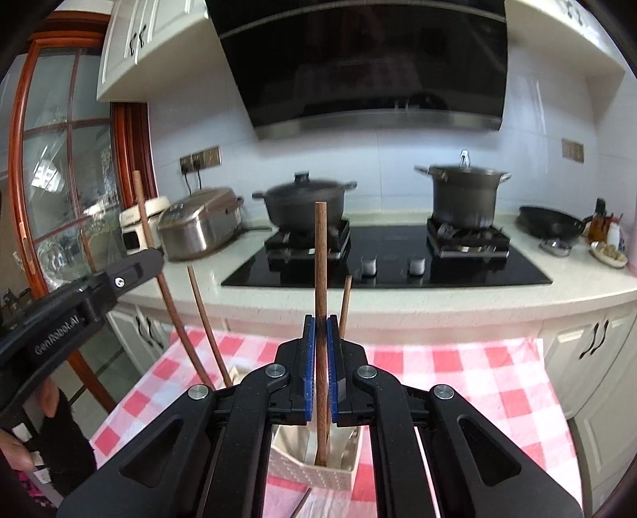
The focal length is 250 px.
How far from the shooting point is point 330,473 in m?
0.169

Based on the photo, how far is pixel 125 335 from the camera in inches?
30.44

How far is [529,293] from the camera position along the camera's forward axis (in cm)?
36.8

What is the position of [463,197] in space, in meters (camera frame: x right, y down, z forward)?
(0.354, -0.163, 0.519)

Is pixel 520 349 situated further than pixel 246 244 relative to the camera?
No

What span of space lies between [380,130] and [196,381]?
3.135 feet

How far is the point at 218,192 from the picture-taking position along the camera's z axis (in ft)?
2.687

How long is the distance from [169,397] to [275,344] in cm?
25.9

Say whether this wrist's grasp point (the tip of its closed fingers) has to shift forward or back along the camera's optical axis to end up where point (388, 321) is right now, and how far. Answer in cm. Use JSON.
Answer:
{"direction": "forward", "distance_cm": 28.3}

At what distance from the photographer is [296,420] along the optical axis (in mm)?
65

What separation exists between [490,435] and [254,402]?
0.228ft

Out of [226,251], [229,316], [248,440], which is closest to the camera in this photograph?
[248,440]

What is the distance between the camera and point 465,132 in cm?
72.1

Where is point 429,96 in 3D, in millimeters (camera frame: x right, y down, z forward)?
(350, -534, 597)

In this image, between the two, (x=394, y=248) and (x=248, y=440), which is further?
(x=394, y=248)

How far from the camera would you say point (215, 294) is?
0.535 meters

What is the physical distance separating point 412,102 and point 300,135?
1.475 feet

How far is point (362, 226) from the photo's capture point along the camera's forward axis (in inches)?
34.65

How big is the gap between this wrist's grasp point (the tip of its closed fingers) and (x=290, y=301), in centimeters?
35.3

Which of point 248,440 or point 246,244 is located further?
point 246,244

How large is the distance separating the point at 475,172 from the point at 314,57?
1.860ft

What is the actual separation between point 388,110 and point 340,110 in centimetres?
15.9

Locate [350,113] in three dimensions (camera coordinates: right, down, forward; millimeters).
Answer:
(101, -498, 704)

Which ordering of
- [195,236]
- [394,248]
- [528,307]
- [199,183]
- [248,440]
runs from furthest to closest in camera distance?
[199,183], [195,236], [394,248], [528,307], [248,440]

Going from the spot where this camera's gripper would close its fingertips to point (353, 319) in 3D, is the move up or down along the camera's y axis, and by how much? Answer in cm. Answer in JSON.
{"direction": "down", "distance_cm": 6.3}

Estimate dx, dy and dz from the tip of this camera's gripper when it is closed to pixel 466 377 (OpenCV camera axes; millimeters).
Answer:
(253, 162, 208)

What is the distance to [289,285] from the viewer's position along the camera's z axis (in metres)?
0.529
